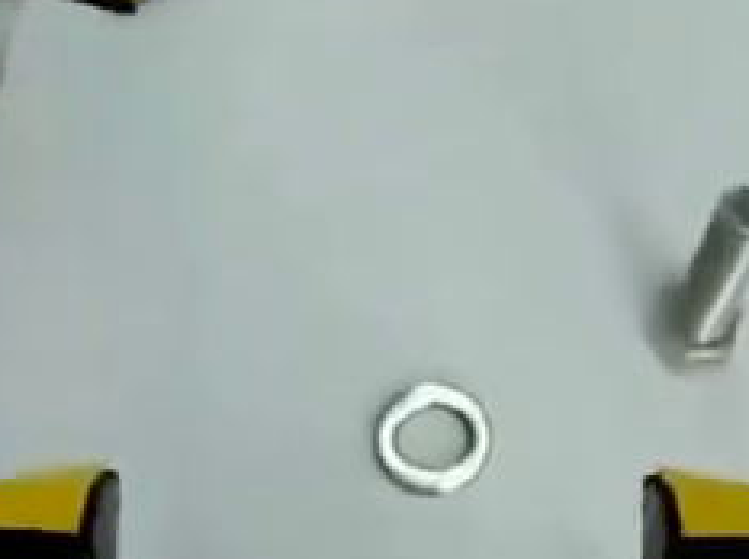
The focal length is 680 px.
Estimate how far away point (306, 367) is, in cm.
21.7
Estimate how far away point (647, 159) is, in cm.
25.3
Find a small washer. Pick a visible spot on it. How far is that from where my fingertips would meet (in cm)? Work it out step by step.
Where the fingertips would meet: pixel (370, 498), depth ≈ 12.5 cm
Small washer: pixel (429, 396), depth ≈ 20.3 cm
Forward = object depth - fingertip depth = 20.3 - 12.5 = 7.8 cm
Right of the fingertips ≈ 2.0 cm
Down from the fingertips ≈ 0.3 cm
Total distance = √(forward² + right² + down²) = √(7.8² + 2.0² + 0.3²) = 8.1 cm
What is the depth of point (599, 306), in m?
0.22
